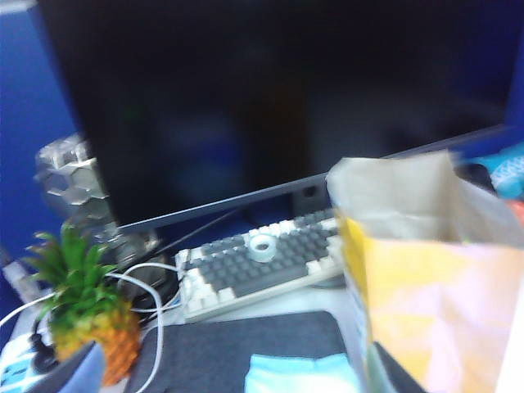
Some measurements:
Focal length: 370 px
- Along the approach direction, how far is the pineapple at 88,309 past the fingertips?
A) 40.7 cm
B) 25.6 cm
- B
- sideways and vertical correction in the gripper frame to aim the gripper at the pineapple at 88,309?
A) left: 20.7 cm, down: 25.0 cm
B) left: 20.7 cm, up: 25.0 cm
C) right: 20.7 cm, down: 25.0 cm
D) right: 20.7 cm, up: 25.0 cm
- A
